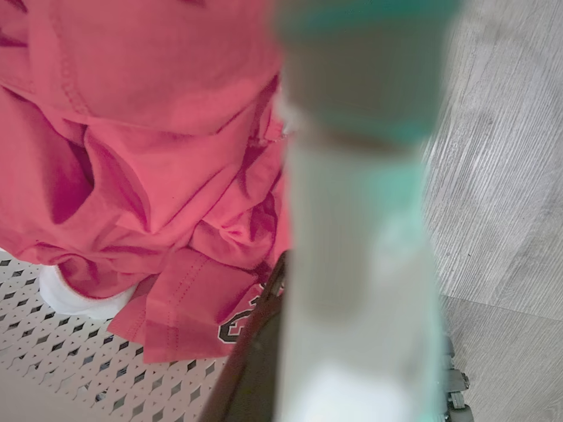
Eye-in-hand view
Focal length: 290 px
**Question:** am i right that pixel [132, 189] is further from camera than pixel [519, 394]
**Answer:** nope

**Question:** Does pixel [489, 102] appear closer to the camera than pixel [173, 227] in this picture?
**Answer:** nope

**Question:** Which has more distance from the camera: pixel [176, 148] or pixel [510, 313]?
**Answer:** pixel [510, 313]

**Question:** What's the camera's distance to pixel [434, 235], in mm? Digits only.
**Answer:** 359

